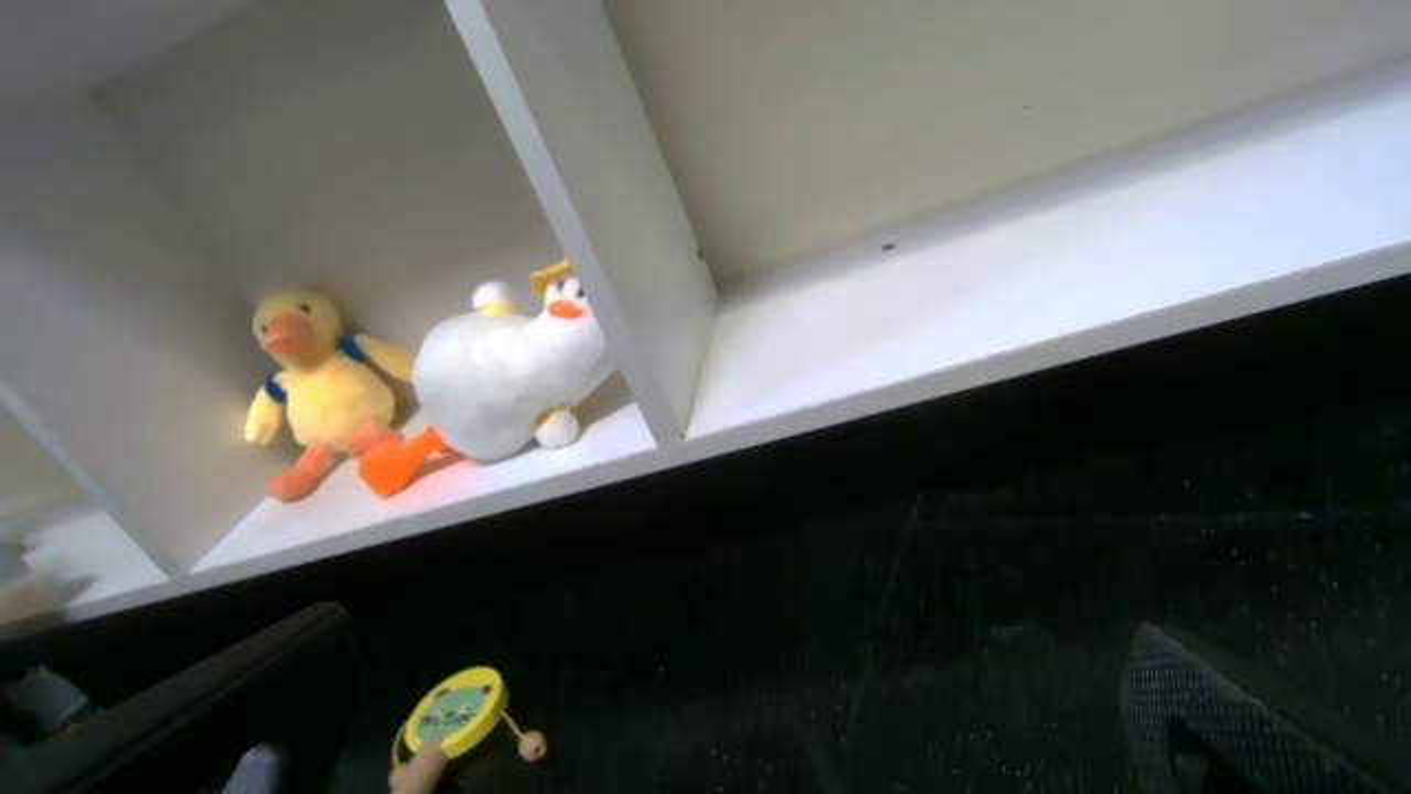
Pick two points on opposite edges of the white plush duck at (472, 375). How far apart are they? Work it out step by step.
Actual size ≈ 7.3 cm
Edges: (454, 317), (498, 456)
Size in pixels = sqrt((498 - 454)^2 + (456 - 317)^2) = 146 px
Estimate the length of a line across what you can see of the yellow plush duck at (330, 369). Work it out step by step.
Actual size ≈ 10.8 cm
Edges: (323, 477), (334, 308)
Size in pixels = sqrt((334 - 323)^2 + (477 - 308)^2) = 169 px
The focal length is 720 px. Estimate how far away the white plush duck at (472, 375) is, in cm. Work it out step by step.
Distance from the camera = focal length * actual size / size in pixels = 720 * 7.3 / 146 = 36.0 cm
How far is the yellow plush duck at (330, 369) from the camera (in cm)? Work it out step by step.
Distance from the camera = focal length * actual size / size in pixels = 720 * 10.8 / 169 = 46.0 cm
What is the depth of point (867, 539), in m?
0.356
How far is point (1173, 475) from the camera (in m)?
0.316
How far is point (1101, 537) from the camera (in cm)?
30.4
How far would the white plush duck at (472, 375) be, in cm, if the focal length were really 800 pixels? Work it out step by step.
Distance from the camera = focal length * actual size / size in pixels = 800 * 7.3 / 146 = 40.0 cm
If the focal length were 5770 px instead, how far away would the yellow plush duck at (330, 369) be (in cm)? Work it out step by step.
Distance from the camera = focal length * actual size / size in pixels = 5770 * 10.8 / 169 = 368.7 cm
